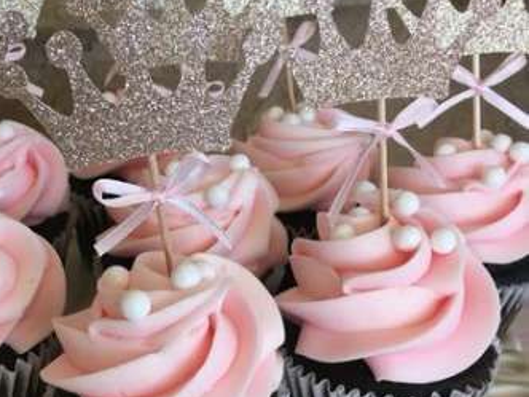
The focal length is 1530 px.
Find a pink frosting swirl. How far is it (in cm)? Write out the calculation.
Location: (174, 356)
Opposite edges: (43, 372), (282, 340)
Size in the image = √((282 − 43)² + (372 − 340)²) = 241 px
True size ≈ 6.8 cm
Distance = focal length × true size / size in the image = 1530 × 6.8 / 241 = 43.2 cm
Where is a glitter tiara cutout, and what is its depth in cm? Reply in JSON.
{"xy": [139, 106], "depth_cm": 43.2}
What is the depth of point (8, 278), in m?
0.478
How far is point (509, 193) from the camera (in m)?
0.511
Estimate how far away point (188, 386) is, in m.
0.425
